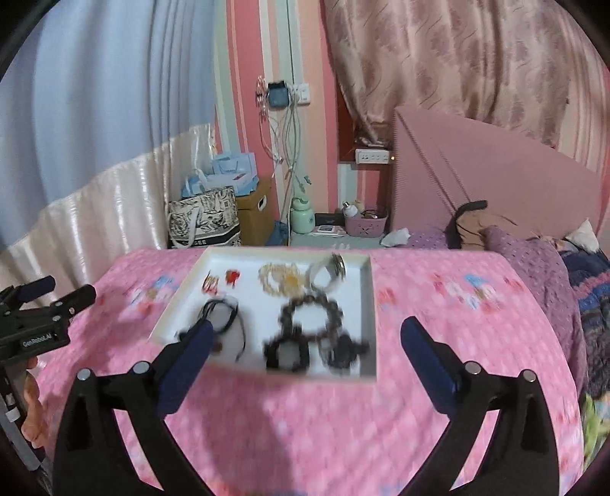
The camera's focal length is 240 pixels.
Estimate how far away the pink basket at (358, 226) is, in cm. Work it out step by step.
True size ≈ 18.7 cm
Opposite edges: (345, 222), (386, 222)
Apparent size = 386 − 345 = 41 px
Depth = focal length × true size / apparent size = 240 × 18.7 / 41 = 109.5 cm
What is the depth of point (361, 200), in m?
1.09
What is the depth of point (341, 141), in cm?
93.3
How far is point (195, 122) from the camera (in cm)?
84.9
